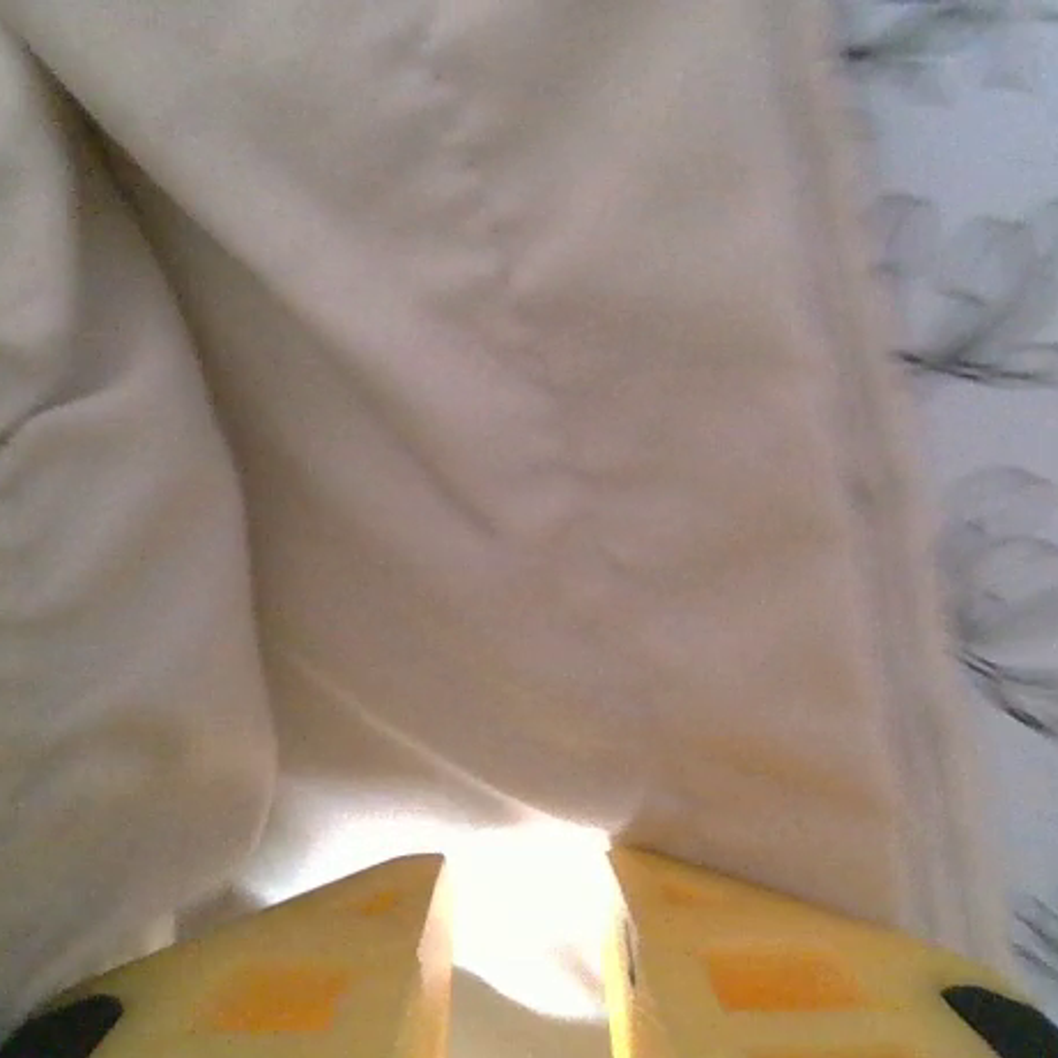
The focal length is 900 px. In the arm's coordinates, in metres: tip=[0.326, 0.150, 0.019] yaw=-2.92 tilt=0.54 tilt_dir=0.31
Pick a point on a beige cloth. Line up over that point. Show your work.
Beige cloth: pixel (516, 265)
Where the gripper would land: (534, 882)
Offset right in the picture ~ -0.002 m
Offset up in the picture ~ 0.062 m
Picture right, in the arm's axes = (cos(yaw), sin(yaw)) = (cos(-2.92), sin(-2.92)) = (-0.976, -0.220)
Picture up, in the arm's axes = (-sin(yaw), cos(yaw)) = (0.220, -0.976)
Move = offset right * picture right + offset up * picture up = -0.002 * (-0.976, -0.220) + 0.062 * (0.220, -0.976) = (0.016, -0.060) m
Goal = tip + move = (0.326, 0.150) + (0.016, -0.060) = (0.342, 0.090) m
Length of the move = sqrt(0.016**2 + (-0.060)**2) = 0.062 m
Already lined up (within 0.02 m)? 0.062 >= 0.02, so no
